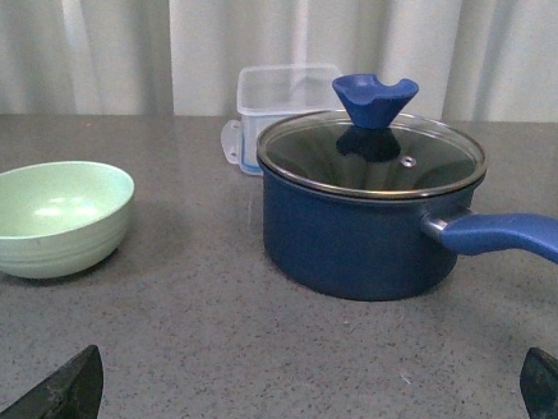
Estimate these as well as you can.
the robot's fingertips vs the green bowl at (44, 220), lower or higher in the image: lower
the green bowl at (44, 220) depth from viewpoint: 43.0 centimeters
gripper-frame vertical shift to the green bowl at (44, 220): 12.7 centimeters down
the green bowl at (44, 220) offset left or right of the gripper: 19.3 centimeters to the left
